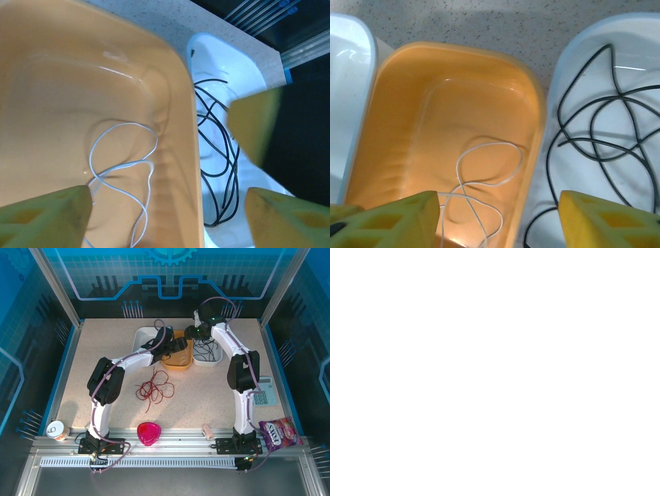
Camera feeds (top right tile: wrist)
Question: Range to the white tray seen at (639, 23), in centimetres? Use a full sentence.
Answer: The estimated depth of the white tray seen at (639, 23) from the camera is 14 cm.

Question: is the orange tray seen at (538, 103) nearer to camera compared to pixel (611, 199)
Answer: Yes.

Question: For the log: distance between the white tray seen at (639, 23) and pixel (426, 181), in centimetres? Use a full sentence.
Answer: As the crow flies, the white tray seen at (639, 23) to pixel (426, 181) is 24 cm.

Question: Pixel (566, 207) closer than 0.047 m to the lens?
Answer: No.

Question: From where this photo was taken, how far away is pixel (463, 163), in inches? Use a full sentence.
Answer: The estimated depth of pixel (463, 163) from the camera is 9 in.

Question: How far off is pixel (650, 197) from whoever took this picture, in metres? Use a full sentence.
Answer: From the lens, pixel (650, 197) is about 0.18 m away.

